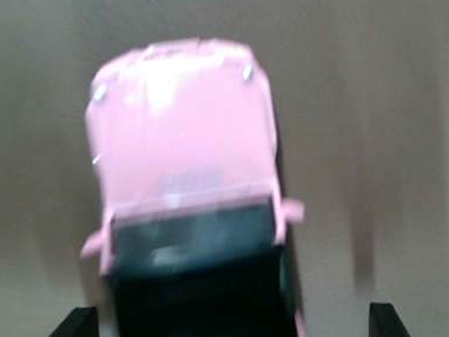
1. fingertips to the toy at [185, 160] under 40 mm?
no
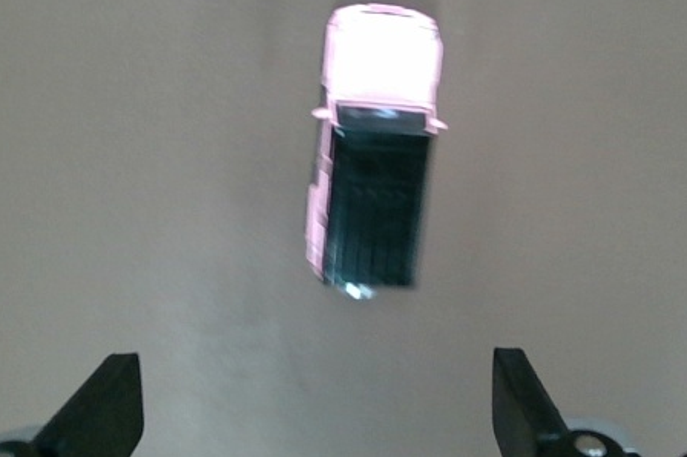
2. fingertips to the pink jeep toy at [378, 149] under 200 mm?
yes
